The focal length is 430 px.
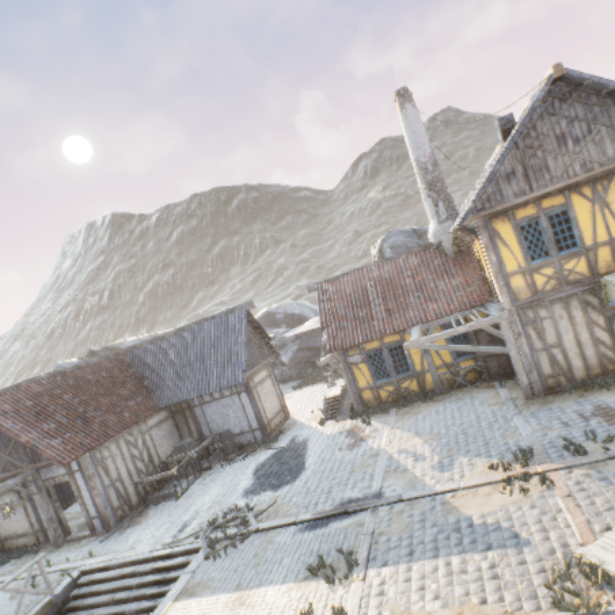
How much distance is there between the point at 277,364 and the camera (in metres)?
32.3

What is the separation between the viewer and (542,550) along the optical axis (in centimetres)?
727

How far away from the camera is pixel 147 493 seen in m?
17.1

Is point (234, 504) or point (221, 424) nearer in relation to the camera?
point (234, 504)

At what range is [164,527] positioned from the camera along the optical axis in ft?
45.7

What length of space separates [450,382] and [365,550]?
9.42 m

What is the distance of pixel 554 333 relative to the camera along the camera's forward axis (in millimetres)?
13088

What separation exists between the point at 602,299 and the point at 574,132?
484 cm

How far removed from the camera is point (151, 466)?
17.8m

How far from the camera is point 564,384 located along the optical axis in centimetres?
1319

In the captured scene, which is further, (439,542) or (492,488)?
(492,488)

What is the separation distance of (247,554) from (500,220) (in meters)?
11.6

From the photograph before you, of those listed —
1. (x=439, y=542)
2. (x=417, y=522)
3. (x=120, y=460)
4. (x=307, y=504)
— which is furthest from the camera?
(x=120, y=460)

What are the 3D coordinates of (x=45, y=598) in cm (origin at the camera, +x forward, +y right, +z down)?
(1182, -714, 794)

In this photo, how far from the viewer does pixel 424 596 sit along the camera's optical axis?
7215mm

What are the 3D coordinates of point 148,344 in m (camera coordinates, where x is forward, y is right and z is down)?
(21.81, -7.91, 1.88)

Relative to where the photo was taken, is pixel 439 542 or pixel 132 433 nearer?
pixel 439 542

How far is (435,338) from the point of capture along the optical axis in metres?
14.0

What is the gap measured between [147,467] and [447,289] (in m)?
14.0

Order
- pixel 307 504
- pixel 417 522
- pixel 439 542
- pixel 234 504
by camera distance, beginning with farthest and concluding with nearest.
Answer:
pixel 234 504, pixel 307 504, pixel 417 522, pixel 439 542

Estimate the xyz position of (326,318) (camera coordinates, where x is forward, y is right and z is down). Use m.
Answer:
(18.73, 0.83, 0.51)

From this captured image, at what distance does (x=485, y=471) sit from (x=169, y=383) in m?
14.2

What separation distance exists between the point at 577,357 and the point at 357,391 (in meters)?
8.17
